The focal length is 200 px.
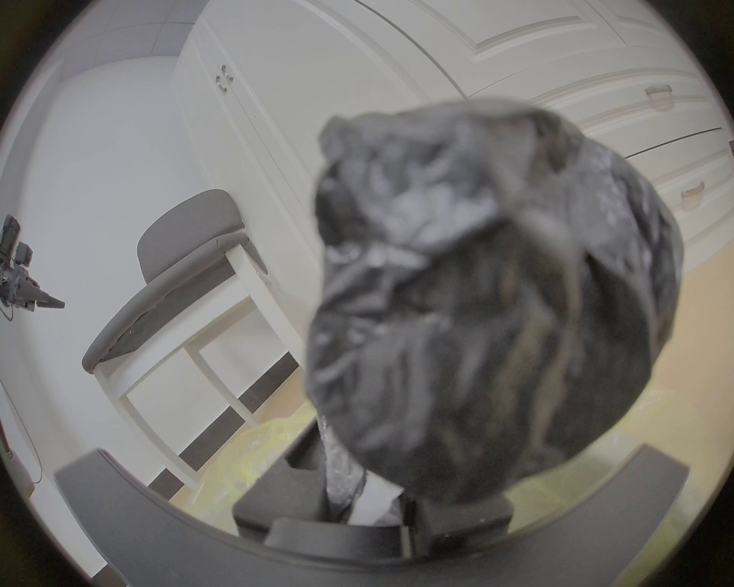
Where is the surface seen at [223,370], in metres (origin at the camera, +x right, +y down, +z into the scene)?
(-0.582, 0.311, 0.665)

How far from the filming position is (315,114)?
318mm

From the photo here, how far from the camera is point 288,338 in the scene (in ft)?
0.933

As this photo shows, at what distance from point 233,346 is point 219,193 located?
23.28 inches

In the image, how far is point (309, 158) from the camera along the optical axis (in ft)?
1.235

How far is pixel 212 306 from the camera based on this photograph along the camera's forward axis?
23.2cm

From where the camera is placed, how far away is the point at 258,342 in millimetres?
792

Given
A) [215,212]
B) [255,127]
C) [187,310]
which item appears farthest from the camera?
[215,212]

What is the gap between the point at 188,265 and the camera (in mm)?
203

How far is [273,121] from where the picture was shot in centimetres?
36.1

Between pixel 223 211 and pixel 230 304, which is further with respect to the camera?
pixel 223 211

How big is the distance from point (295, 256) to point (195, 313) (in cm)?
34.9

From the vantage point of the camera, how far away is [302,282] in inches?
22.99

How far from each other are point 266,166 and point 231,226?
22.9 centimetres

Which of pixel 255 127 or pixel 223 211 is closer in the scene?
pixel 255 127

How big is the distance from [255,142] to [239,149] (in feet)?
0.286

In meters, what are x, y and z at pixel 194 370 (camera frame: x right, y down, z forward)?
(-0.660, 0.295, 0.577)

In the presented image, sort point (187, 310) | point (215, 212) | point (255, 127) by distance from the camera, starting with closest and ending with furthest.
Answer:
1. point (187, 310)
2. point (255, 127)
3. point (215, 212)

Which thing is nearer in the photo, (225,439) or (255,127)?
(255,127)

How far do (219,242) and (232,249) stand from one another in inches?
0.86

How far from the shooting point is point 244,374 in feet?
2.355

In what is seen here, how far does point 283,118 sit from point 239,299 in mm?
430

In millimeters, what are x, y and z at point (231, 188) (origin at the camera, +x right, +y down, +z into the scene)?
(-456, -352, 537)
